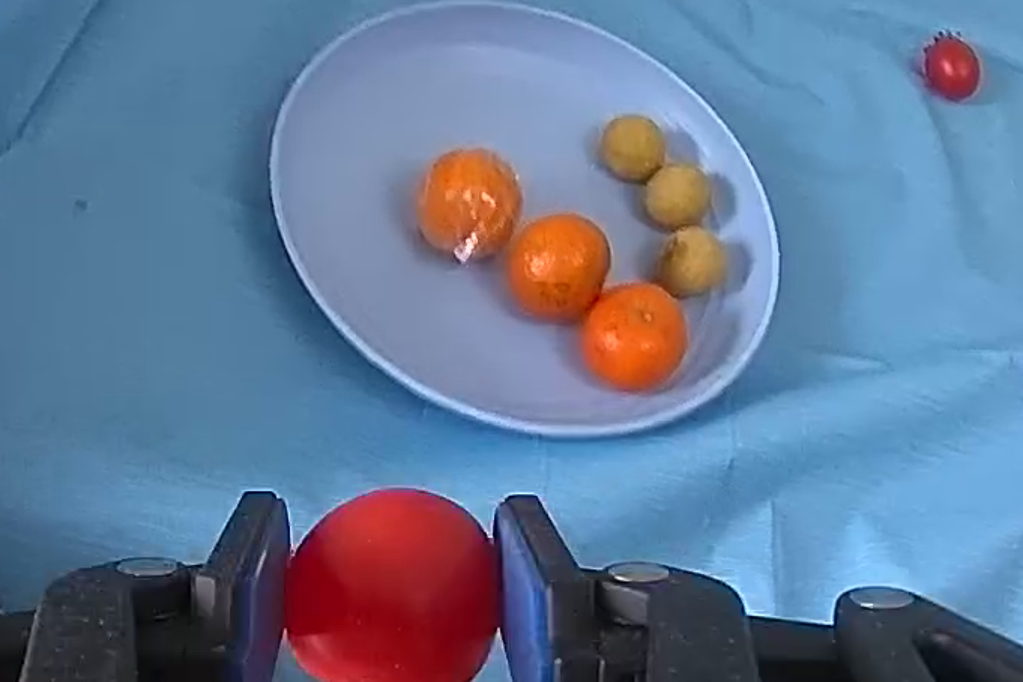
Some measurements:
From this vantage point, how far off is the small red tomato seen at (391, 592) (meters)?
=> 0.13 m.
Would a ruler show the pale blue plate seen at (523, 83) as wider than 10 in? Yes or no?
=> No.
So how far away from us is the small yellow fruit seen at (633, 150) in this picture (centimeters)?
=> 44 cm.
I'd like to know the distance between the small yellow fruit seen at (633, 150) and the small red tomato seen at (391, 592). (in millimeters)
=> 332 mm.
